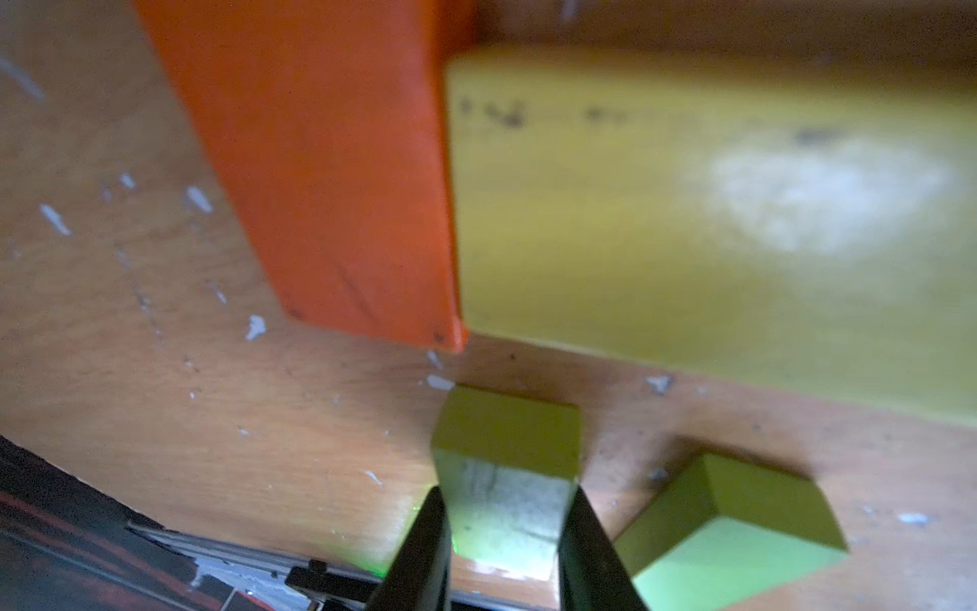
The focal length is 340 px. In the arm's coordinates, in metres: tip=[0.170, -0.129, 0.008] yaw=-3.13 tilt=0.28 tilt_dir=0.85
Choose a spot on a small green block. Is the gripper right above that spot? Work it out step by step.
Small green block: at (507, 438)
Going straight down, the gripper lands at: (499, 502)
Error right in the image ~ 0.002 m
Error up in the image ~ 0.038 m
Image right, in the arm's axes = (cos(yaw), sin(yaw)) = (cos(-3.13), sin(-3.13)) = (-1.000, -0.012)
Image up, in the arm's axes = (-sin(yaw), cos(yaw)) = (0.012, -1.000)
Move = error right * image right + error up * image up = 0.002 * (-1.000, -0.012) + 0.038 * (0.012, -1.000) = (-0.002, -0.038) m
Goal = tip + move = (0.170, -0.129) + (-0.002, -0.038) = (0.168, -0.167) m
Distance to move = sqrt((-0.002)**2 + (-0.038)**2) = 0.038 m
Lined up (within 0.02 m)? 0.038 >= 0.02, so no
